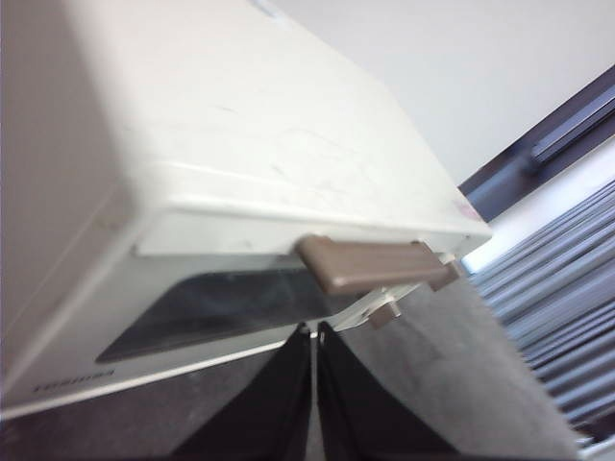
The fingertips would draw even with the handle after a forward move of 76 mm.
The side of the gripper that the handle is on is the right.
